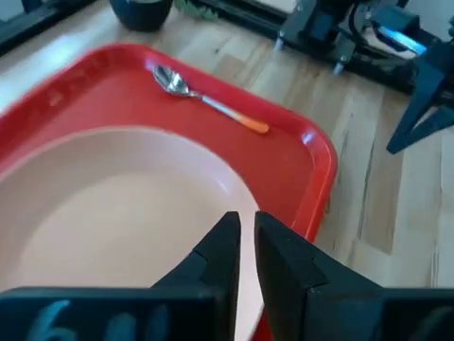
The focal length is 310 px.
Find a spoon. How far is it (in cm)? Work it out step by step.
Location: (167, 77)
Opposite edges: (152, 71), (262, 134)
Size in the image = √((262 − 152)² + (134 − 71)²) = 127 px
Actual size ≈ 17.3 cm
Depth = focal length × actual size ÷ size in the image = 310 × 17.3 ÷ 127 = 42.2 cm
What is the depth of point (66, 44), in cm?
44.5
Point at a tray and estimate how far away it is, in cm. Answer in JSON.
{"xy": [102, 94], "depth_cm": 39.9}
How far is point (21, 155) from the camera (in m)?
0.328
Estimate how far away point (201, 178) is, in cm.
32.7
